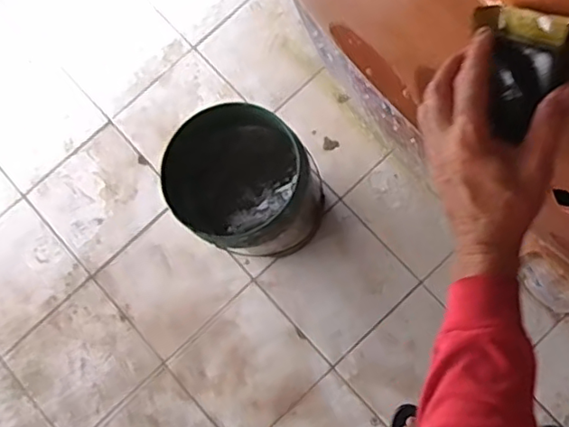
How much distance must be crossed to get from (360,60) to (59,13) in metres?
1.350

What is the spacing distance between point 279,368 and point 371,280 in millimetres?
311

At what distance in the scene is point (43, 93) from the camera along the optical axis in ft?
5.917

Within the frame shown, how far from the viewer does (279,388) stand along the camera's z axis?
56.64 inches

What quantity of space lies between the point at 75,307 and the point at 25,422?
0.948 feet

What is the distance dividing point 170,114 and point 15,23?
1.749 feet

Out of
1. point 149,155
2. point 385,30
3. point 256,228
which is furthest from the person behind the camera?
point 149,155

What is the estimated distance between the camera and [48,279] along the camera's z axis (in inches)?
65.14

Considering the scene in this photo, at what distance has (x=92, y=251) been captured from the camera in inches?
65.10

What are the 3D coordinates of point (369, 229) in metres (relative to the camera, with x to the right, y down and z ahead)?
(0.221, 0.043, 1.465)

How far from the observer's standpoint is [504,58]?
0.459 meters

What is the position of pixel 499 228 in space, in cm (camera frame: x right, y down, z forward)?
(15.7, 1.1, 40.6)

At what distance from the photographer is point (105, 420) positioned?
4.998ft

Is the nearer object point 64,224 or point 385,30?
point 385,30

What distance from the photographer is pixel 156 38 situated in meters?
1.771

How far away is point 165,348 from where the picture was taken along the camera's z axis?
1.541m

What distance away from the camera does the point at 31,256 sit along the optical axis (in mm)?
1690

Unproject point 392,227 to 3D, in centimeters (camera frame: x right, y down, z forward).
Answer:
(27.8, 3.6, 146.3)

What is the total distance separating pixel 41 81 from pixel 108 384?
84.5cm

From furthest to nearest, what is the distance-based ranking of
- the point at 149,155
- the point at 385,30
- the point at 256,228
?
1. the point at 149,155
2. the point at 256,228
3. the point at 385,30

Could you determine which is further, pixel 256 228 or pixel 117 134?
pixel 117 134

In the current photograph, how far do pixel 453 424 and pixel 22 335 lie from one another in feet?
4.973
